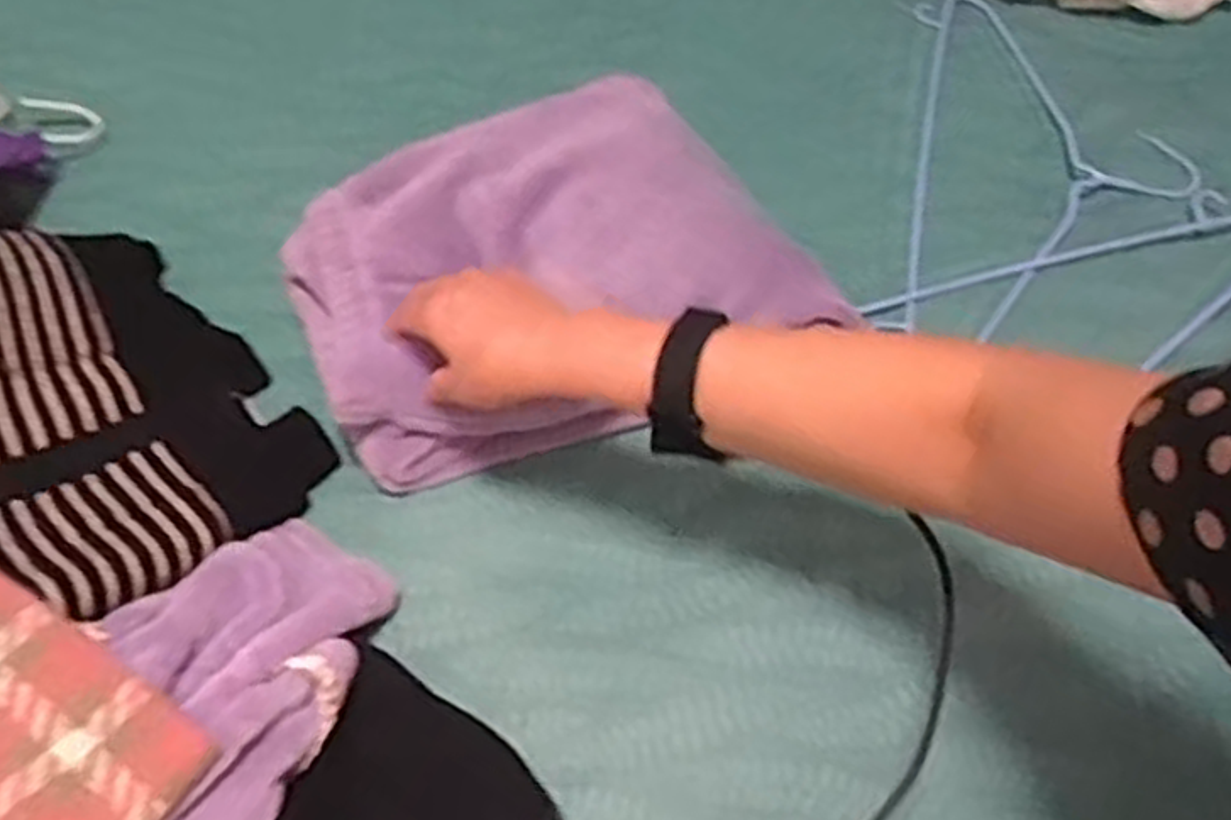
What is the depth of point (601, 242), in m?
0.693
